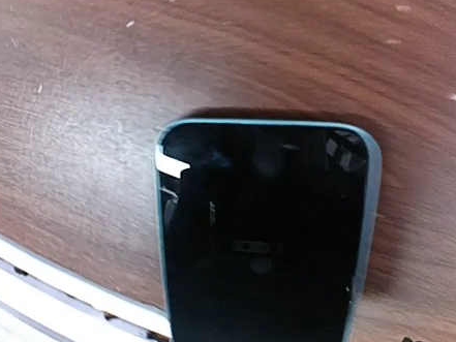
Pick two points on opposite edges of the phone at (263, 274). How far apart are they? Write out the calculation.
True size ≈ 7.5 cm
Endpoints: (164, 271), (364, 278)
Size in pixels = √((364 − 164)² + (278 − 271)²) = 200 px
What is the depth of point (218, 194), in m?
0.115
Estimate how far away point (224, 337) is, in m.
0.131
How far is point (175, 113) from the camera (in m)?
0.117
